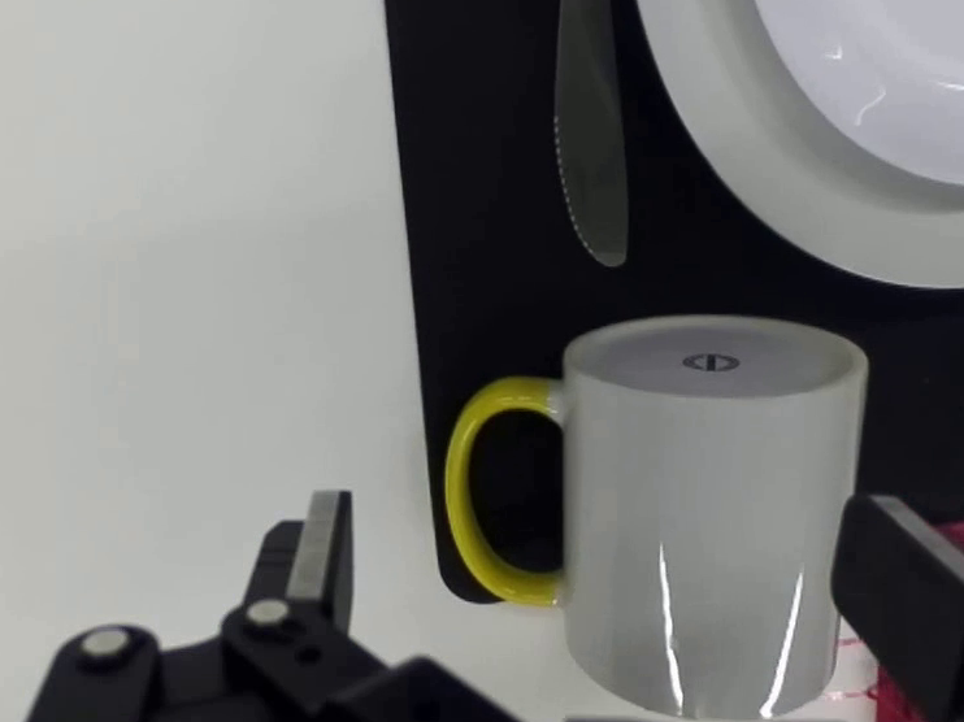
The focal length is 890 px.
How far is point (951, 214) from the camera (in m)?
0.273
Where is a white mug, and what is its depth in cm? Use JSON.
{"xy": [704, 405], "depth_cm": 22.3}
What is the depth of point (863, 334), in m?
0.307
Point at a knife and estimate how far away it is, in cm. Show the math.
Location: (589, 135)
Opposite edges: (554, 110), (619, 105)
Apparent span = sqrt((619 - 554)^2 + (110 - 105)^2) = 65 px
True span: about 2.0 cm
Depth = focal length * true span / apparent span = 890 * 2.0 / 65 = 27.4 cm
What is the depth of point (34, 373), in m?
0.262
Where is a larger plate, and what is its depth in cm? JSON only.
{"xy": [917, 233], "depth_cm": 27.2}
